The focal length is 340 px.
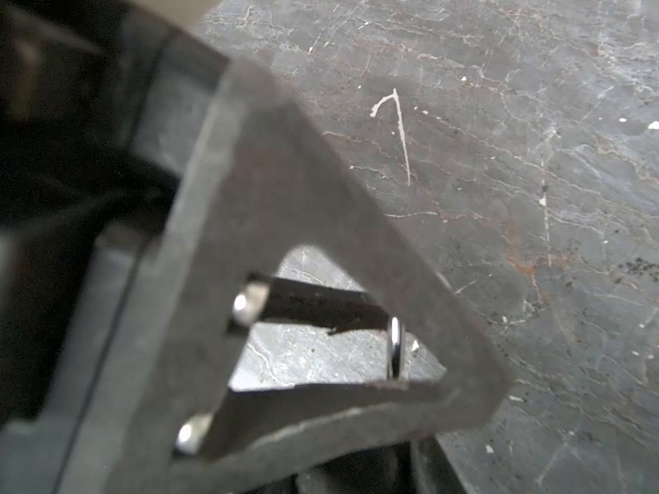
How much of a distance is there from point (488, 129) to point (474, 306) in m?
0.105

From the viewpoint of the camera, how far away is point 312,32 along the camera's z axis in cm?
26.4

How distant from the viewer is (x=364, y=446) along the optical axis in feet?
0.231

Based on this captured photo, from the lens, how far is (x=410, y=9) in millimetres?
249

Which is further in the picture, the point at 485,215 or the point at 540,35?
the point at 540,35

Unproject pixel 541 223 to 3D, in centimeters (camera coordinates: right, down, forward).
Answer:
(11.9, -1.2, 18.4)

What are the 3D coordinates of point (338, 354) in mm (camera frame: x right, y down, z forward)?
(6, 55, 189)

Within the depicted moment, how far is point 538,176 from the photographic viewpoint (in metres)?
0.192

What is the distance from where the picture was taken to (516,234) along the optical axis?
18.5 centimetres

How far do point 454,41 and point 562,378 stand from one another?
0.689 feet

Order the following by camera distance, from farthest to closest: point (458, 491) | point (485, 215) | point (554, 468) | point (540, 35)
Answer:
point (540, 35), point (485, 215), point (554, 468), point (458, 491)

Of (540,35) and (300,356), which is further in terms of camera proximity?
(540,35)

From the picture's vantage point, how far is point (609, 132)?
0.189m

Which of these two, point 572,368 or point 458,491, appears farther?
point 572,368

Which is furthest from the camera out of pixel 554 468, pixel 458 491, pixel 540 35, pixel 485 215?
pixel 540 35

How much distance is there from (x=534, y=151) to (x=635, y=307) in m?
0.094

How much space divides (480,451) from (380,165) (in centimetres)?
15.7

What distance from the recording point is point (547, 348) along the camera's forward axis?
166 mm

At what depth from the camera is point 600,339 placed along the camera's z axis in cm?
16.2

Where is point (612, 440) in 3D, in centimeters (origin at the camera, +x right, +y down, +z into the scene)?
(13.1, 8.3, 15.0)

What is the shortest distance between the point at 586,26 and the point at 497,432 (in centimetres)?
24.3

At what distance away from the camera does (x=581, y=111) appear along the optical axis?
197 mm

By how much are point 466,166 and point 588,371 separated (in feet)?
0.394
